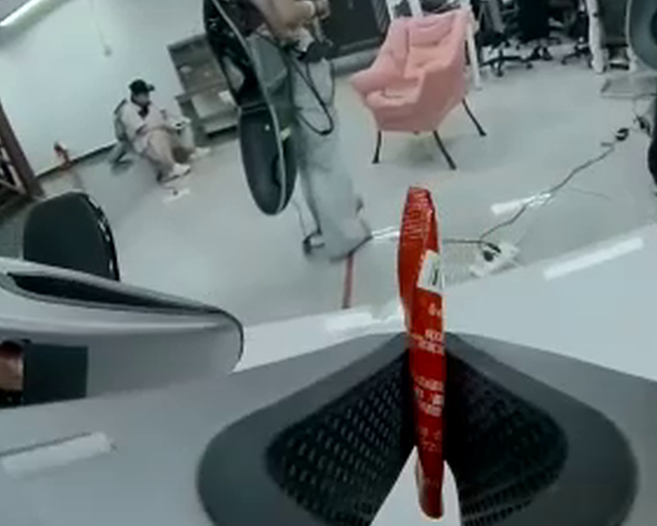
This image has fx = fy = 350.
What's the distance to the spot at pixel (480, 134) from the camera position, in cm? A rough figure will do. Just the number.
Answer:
207
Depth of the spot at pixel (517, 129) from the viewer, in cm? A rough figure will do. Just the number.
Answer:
195
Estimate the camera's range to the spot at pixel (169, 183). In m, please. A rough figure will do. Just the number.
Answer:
3.50
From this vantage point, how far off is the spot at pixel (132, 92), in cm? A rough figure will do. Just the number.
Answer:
330
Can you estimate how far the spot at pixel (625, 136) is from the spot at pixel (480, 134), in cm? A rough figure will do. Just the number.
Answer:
94
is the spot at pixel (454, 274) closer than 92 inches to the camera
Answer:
Yes
